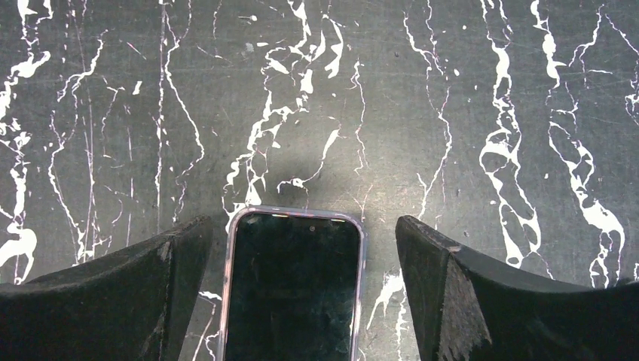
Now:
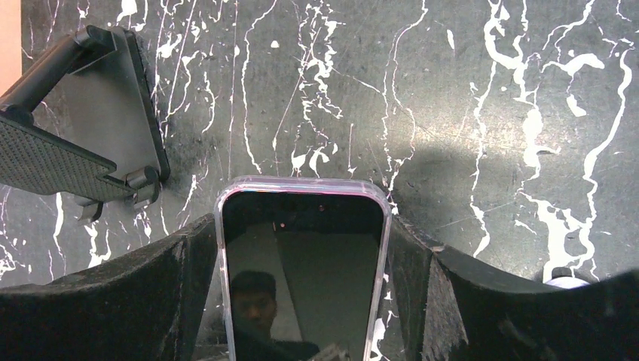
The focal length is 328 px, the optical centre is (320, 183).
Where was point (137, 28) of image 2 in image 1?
out of view
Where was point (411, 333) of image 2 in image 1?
on the gripper
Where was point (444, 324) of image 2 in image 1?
on the gripper
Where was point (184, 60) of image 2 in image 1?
out of view
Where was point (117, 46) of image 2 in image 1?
out of view
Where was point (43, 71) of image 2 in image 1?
out of view
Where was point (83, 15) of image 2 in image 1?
out of view
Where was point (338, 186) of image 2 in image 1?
moved
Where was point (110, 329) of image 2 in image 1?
on the gripper
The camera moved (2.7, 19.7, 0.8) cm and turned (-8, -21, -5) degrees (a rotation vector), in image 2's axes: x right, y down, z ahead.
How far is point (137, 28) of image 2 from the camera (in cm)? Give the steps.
Same point in image 1: out of view, so can't triangulate
Estimated depth ~ 23.3 cm
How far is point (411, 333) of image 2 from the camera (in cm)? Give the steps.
Same point in image 1: it moves with the camera, so can't triangulate
Estimated depth ~ 10.8 cm
